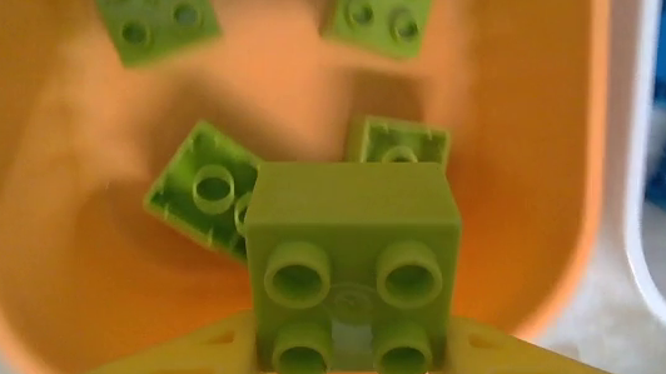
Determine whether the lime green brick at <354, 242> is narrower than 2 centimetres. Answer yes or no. no
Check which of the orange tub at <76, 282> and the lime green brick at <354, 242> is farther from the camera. the orange tub
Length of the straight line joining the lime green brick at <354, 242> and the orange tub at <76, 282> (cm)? 10.9 centimetres
